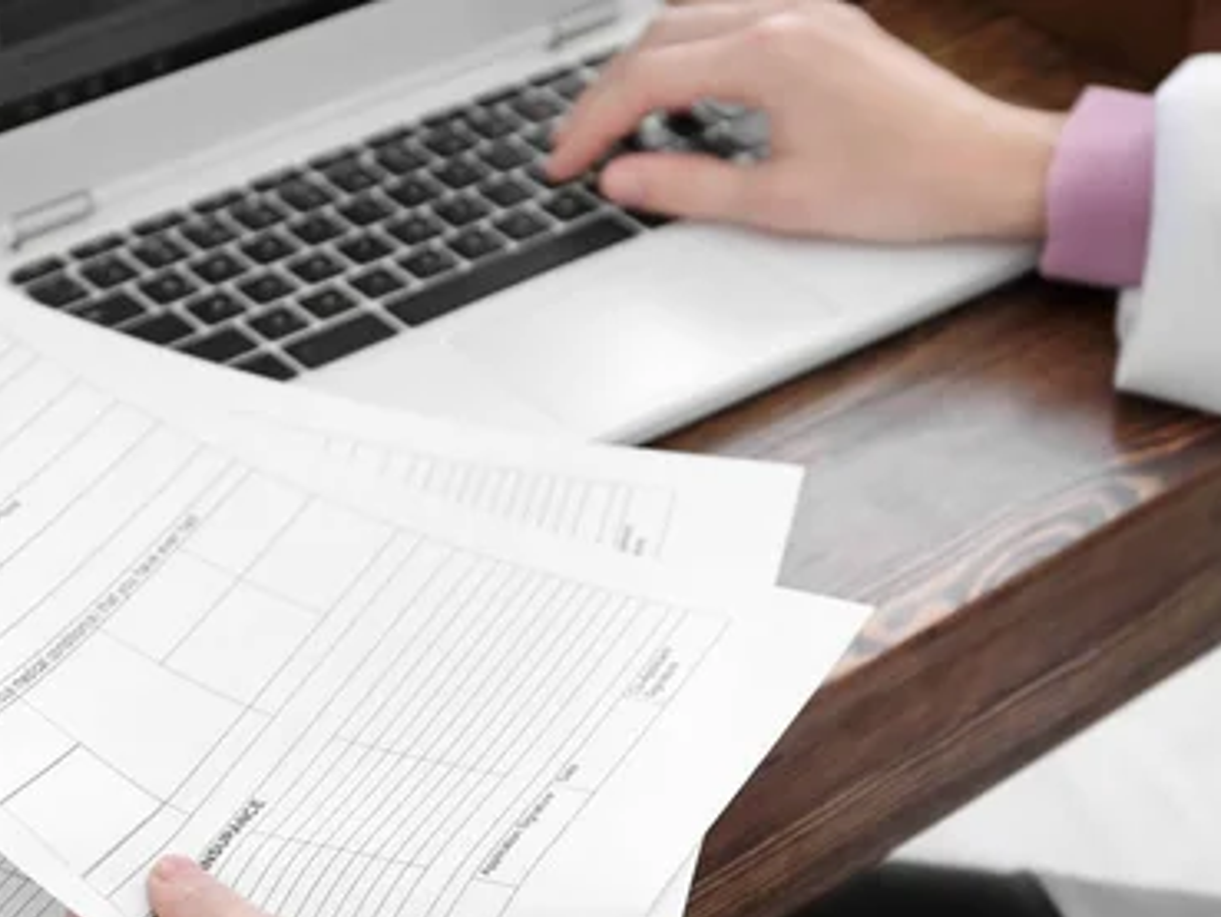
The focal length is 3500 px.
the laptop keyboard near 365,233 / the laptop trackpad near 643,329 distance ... 9 centimeters
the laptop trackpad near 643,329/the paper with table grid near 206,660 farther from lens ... the laptop trackpad
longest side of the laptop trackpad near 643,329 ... 10 centimeters
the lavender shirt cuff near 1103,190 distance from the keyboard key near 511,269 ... 17 centimeters
